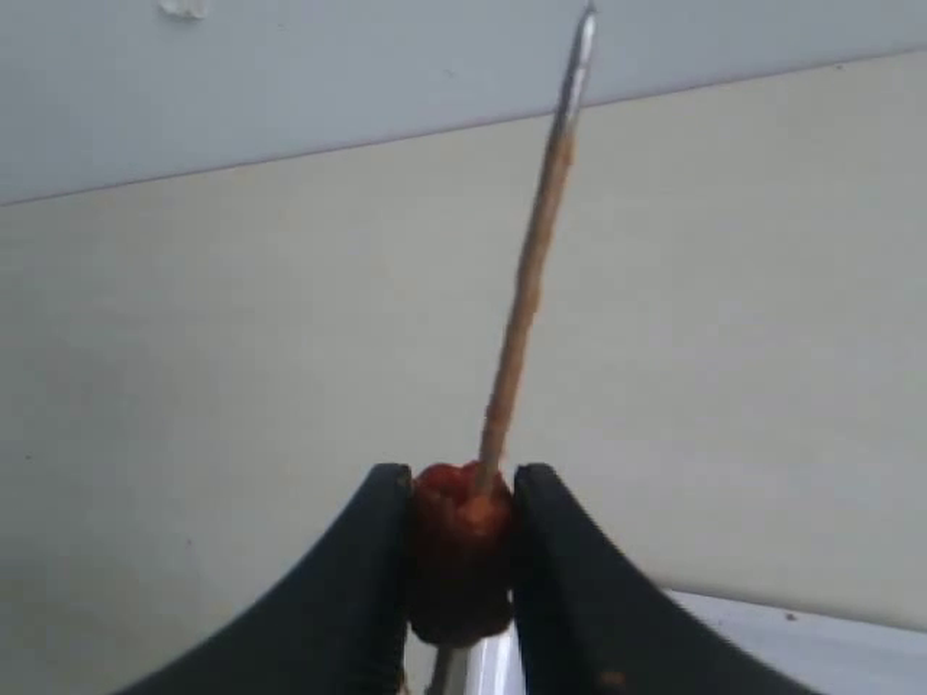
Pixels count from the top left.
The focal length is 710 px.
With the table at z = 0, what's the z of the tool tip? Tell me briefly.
The tips are 0.18 m up.
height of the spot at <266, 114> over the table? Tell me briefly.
It's 0.05 m up.
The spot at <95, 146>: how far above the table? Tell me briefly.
It's 0.05 m up.
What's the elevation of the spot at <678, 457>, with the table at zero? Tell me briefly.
Its height is 0.00 m.
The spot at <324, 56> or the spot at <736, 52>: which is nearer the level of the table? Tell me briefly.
The spot at <736, 52> is lower.
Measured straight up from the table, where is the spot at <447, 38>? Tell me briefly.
Its height is 0.07 m.
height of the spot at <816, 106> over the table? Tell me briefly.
It's 0.00 m up.
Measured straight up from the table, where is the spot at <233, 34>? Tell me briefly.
Its height is 0.11 m.
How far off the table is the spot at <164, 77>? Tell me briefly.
Its height is 0.09 m.
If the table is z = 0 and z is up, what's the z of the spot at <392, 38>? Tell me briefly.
Its height is 0.08 m.
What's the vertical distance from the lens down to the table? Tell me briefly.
The camera is at 0.29 m.
